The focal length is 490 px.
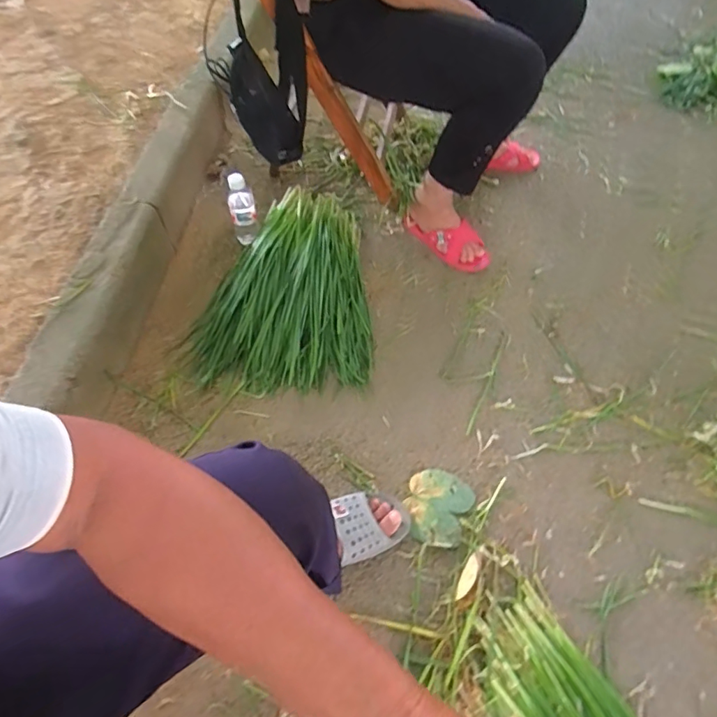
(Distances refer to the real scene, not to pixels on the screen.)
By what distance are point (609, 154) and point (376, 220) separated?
70.3cm

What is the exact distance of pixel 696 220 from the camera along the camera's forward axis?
1222 millimetres

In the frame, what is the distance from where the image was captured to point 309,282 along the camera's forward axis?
1003 millimetres

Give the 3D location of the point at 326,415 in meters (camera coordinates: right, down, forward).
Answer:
(-0.061, 0.107, 0.921)

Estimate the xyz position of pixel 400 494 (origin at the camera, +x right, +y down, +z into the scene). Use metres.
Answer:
(0.072, 0.233, 0.839)

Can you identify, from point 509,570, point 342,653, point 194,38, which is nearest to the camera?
point 342,653

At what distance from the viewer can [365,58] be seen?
91.8 centimetres

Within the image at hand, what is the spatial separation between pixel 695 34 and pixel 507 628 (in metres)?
2.048

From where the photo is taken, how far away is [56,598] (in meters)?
0.324

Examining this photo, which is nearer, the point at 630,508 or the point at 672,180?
the point at 630,508

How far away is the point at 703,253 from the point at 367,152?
0.826 metres

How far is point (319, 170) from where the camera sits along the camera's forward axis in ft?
4.247

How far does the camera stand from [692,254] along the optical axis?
1.151 m

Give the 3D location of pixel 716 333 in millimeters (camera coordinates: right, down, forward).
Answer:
(752, -53, 1029)

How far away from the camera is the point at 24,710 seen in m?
0.336

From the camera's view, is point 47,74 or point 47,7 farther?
point 47,7

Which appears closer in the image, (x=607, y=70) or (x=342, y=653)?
(x=342, y=653)

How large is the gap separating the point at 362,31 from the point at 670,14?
1.611 metres

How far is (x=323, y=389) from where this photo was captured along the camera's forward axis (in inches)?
37.15

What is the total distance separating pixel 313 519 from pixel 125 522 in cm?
14.5

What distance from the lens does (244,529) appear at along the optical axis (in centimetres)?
28.0

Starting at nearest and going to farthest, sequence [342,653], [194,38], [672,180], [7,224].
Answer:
[342,653], [7,224], [672,180], [194,38]

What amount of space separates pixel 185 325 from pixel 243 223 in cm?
25.7
